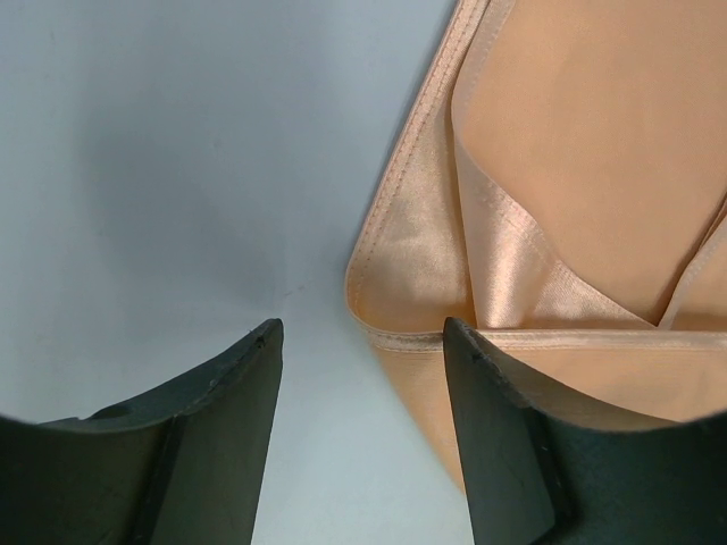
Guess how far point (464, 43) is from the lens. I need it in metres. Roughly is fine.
about 0.15 metres

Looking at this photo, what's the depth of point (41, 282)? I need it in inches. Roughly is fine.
about 5 inches

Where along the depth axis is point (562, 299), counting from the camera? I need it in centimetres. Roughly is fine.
about 18 centimetres

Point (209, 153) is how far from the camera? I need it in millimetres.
about 140 millimetres

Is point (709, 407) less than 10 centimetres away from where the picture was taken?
no

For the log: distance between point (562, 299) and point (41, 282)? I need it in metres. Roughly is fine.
about 0.19 metres

